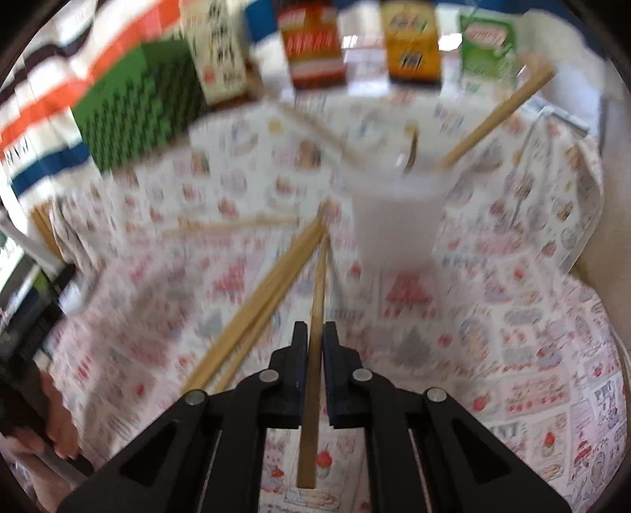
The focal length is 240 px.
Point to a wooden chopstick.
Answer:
(318, 292)

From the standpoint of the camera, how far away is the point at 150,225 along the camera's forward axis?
32.9cm

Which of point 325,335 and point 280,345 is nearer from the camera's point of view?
point 325,335

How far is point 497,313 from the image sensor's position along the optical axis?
0.164 m

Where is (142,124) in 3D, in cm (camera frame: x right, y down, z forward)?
(-19.0, -15.8, 18.2)

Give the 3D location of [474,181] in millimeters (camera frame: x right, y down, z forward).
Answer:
(178, -94, 212)

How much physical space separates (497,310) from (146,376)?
0.328 metres

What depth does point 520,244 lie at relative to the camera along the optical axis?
0.640ft

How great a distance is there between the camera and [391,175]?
0.474 ft

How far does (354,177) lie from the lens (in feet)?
0.533

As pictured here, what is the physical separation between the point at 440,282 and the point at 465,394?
10.5 centimetres

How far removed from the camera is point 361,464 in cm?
11.2

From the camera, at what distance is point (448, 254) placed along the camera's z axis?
22.1 centimetres

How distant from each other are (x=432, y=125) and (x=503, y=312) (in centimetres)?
18.2

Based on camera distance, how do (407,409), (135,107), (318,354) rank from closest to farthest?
(407,409) < (318,354) < (135,107)

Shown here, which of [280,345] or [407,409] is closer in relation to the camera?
[407,409]

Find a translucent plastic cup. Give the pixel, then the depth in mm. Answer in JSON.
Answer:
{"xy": [398, 221], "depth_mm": 167}

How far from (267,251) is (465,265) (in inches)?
8.39

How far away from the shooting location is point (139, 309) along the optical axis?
236 mm
